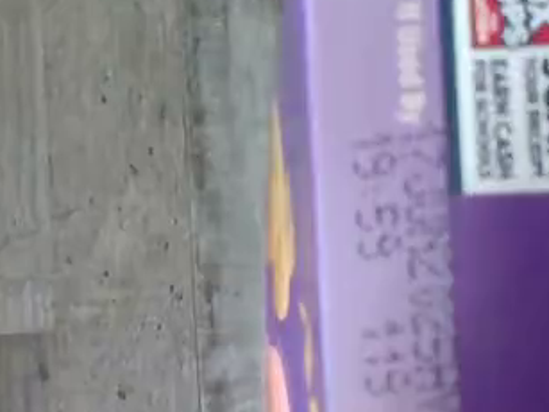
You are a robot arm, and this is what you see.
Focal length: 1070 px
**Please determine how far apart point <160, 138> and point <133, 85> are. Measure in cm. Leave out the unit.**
2.4

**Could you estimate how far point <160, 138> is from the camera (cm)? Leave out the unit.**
43.7

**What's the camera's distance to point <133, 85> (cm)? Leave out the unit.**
43.9

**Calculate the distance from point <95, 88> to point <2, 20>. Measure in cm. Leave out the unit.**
4.7

